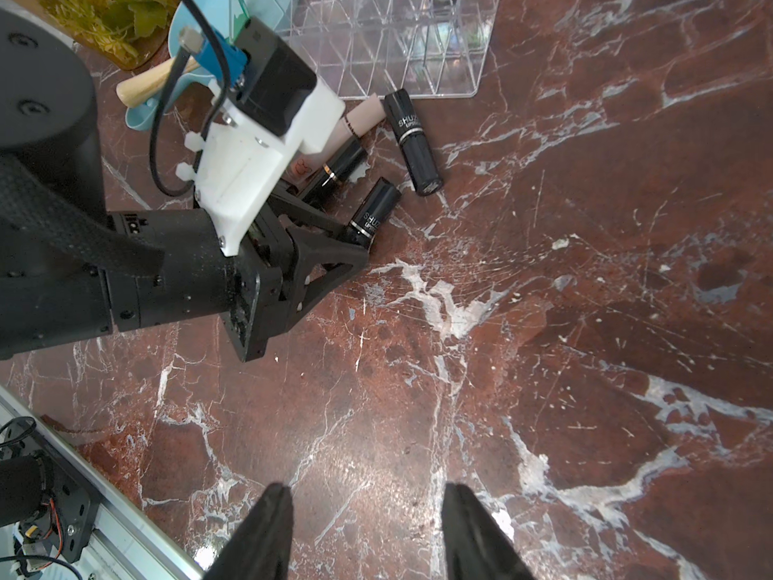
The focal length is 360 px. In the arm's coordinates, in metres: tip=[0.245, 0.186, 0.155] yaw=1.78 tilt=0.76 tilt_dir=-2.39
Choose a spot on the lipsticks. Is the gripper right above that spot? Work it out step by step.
Lipsticks: at (412, 141)
Where the gripper would land: (468, 417)
Gap right in the image ≈ -0.028 m
Gap up in the image ≈ 0.175 m
Image right, in the arm's axes = (cos(yaw), sin(yaw)) = (cos(1.78), sin(1.78)) = (-0.208, 0.978)
Image up, in the arm's axes = (-sin(yaw), cos(yaw)) = (-0.978, -0.208)
Move = gap right * image right + gap up * image up = -0.028 * (-0.208, 0.978) + 0.175 * (-0.978, -0.208) = (-0.165, -0.064) m
Goal = tip + move = (0.245, 0.186) + (-0.165, -0.064) = (0.080, 0.122) m
Length of the move = sqrt((-0.165)^2 + (-0.064)^2) = 0.177 m
Lined up (within 0.02 m)? 0.177 >= 0.02, so no
